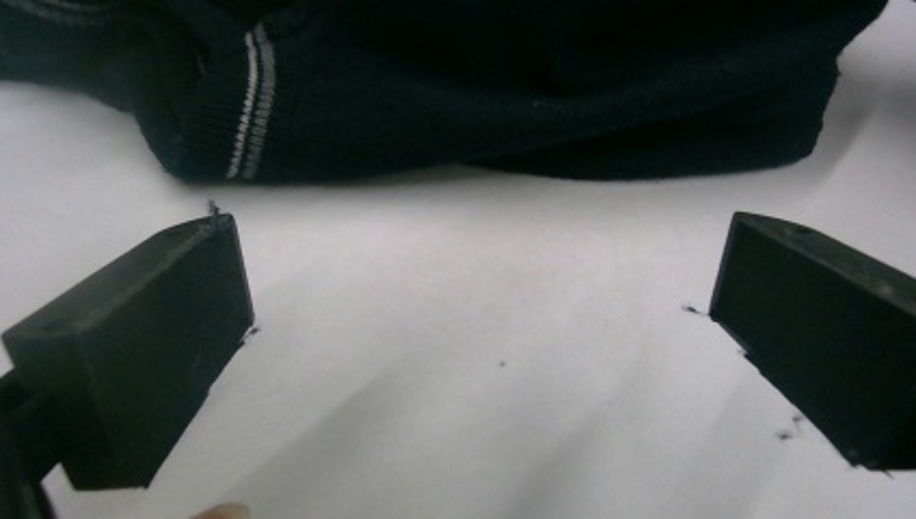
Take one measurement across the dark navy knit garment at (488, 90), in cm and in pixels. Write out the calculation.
True size: about 30.7 cm
Opposite edges: (87, 90), (830, 90)
Size in the image = 830 - 87 = 743 px
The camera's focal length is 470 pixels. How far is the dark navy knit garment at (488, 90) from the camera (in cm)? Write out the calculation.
Depth = focal length * true size / size in the image = 470 * 30.7 / 743 = 19.4 cm
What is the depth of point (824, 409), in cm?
6.4
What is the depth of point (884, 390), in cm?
5.8
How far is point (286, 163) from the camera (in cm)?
15.8
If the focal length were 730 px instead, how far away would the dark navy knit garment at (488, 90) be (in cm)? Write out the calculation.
Depth = focal length * true size / size in the image = 730 * 30.7 / 743 = 30.2 cm
